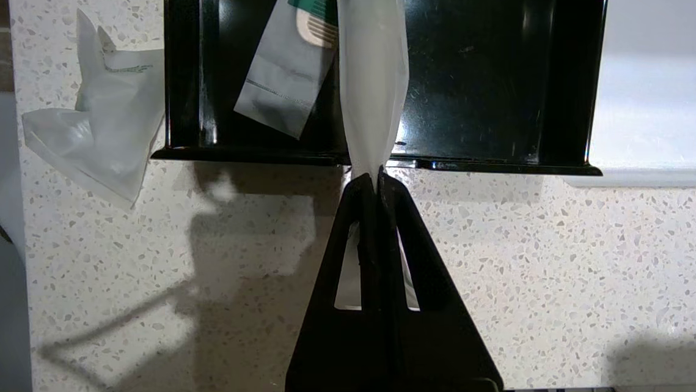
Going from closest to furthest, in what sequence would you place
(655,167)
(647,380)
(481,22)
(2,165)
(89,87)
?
(89,87) < (481,22) < (647,380) < (655,167) < (2,165)

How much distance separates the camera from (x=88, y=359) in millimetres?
232

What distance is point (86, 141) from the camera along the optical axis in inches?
7.83

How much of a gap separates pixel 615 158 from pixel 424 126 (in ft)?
0.771

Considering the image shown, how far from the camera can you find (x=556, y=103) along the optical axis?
0.219 meters

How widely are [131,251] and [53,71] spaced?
10.9 cm

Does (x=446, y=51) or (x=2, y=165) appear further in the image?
(x=2, y=165)

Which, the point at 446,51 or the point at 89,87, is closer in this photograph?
the point at 89,87

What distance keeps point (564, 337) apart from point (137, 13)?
320 millimetres

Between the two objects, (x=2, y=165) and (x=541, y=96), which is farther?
(x=2, y=165)

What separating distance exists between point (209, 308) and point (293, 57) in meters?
0.152

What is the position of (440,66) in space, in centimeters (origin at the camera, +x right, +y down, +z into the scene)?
(5.1, -7.1, 22.3)

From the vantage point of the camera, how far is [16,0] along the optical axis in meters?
0.218

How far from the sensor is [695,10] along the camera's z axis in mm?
371

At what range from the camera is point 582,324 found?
251 millimetres

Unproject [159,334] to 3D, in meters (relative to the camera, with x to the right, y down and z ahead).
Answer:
(-0.113, 0.083, 0.234)

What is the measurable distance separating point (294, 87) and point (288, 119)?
0.017 metres

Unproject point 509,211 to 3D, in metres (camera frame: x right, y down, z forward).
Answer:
(0.098, 0.009, 0.244)

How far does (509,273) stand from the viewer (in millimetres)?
246

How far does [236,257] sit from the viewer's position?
0.234 m

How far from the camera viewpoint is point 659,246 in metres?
0.252

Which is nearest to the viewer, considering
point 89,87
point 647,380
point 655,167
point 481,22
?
point 89,87

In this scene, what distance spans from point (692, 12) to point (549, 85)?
26.9cm
